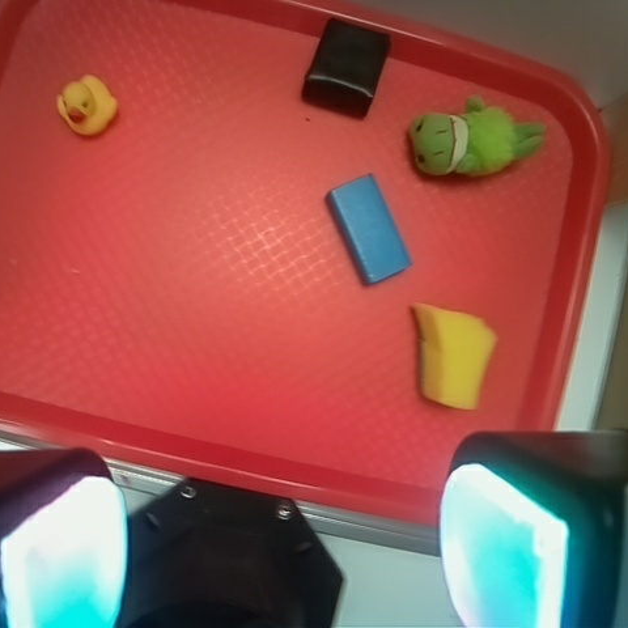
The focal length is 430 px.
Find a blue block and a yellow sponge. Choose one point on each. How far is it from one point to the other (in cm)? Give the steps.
Blue block: pixel (357, 203), depth ~ 25.6 cm
Yellow sponge: pixel (455, 340), depth ~ 24.2 cm
Difference across the image ~ 9.7 cm
Depth difference = 25.6 - 24.2 = 1.4 cm
Total distance = sqrt(difference across the image**2 + depth difference**2) = sqrt(9.7**2 + 1.4**2) = 9.8 cm
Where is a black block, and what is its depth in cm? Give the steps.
Position in the image: (346, 71)
Edge pixels: (333, 108), (358, 27)
Size in the image = sqrt((358 - 333)**2 + (108 - 27)**2) = 85 px
Real size ~ 5.0 cm
Distance from the camera = focal length * real size / size in the image = 430 * 5.0 / 85 = 25.3 cm
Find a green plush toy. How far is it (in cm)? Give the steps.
Position in the image: (479, 143)
Edge pixels: (416, 160), (515, 122)
Size in the image = sqrt((515 - 416)**2 + (160 - 122)**2) = 106 px
Real size ~ 6.0 cm
Distance from the camera = focal length * real size / size in the image = 430 * 6.0 / 106 = 24.3 cm
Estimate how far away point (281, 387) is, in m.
0.271
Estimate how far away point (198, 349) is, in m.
0.269
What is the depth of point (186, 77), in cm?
26.8
